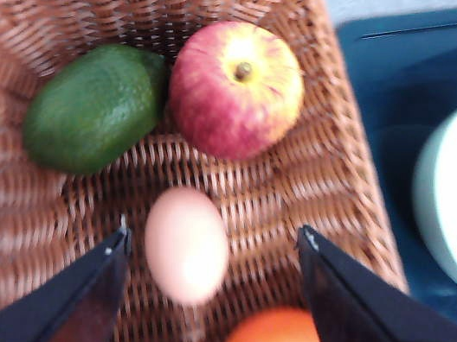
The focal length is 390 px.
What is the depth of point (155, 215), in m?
0.208
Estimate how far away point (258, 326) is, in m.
0.197
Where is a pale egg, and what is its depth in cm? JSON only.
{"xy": [185, 243], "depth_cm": 20.0}
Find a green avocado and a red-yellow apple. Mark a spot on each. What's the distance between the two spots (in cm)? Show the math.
Green avocado: pixel (93, 107), depth: about 18.8 cm
Red-yellow apple: pixel (234, 89), depth: about 18.5 cm
Gap in the image plane: about 6.8 cm
Depth gap = 18.8 - 18.5 = 0.3 cm
Total distance = sqrt(gap in the image plane^2 + depth gap^2) = sqrt(6.8^2 + 0.3^2) = 6.8 cm
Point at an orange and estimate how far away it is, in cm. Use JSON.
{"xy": [271, 331], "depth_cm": 19.2}
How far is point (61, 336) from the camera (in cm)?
8.0
